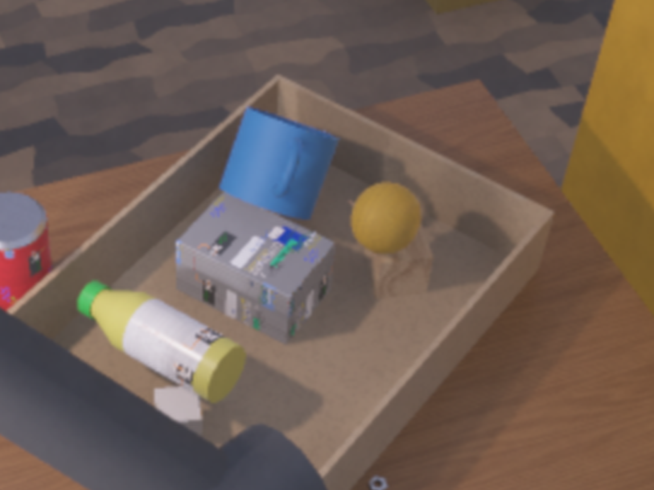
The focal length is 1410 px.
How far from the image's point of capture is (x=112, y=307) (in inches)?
45.37

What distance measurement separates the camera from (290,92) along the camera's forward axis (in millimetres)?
1371

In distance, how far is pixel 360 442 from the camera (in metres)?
1.10

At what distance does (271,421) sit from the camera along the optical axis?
3.862ft

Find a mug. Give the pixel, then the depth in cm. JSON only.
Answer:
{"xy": [278, 162], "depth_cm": 124.0}

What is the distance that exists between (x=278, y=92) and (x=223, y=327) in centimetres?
26.1

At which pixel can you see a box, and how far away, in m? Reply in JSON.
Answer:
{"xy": [254, 266], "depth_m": 1.211}

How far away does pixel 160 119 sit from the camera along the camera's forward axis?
8.599ft

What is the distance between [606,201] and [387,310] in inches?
17.86

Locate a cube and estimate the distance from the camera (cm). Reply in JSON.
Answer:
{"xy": [401, 269], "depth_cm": 125.8}

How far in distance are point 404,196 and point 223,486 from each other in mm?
472

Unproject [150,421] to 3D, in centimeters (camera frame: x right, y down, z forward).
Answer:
(-10.1, 10.1, 79.9)

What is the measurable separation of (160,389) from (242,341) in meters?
0.11

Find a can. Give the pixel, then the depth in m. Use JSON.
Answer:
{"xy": [8, 247], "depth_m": 1.135}

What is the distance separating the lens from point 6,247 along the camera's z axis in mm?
1134

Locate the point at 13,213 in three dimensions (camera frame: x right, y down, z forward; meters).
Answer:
(-0.260, -0.027, 1.157)

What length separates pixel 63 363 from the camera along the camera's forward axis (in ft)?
2.58

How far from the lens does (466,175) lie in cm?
129.9
